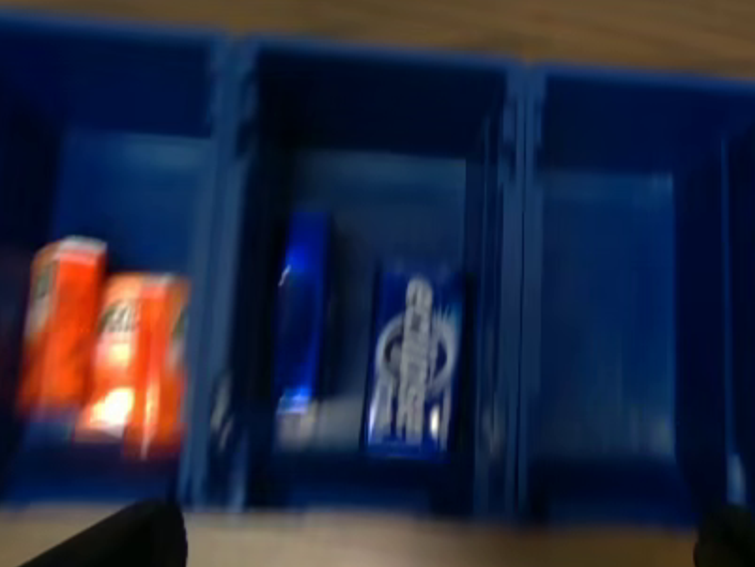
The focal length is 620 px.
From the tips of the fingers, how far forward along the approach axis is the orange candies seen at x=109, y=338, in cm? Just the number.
13.2
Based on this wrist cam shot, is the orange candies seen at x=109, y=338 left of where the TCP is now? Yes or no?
yes
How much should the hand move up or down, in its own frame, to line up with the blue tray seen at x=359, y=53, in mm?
53 up
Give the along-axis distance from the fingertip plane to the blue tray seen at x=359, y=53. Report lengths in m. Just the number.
0.153
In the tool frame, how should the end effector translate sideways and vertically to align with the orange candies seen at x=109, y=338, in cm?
13.6 left, 4.9 down
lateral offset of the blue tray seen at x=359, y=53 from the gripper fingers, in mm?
33 left
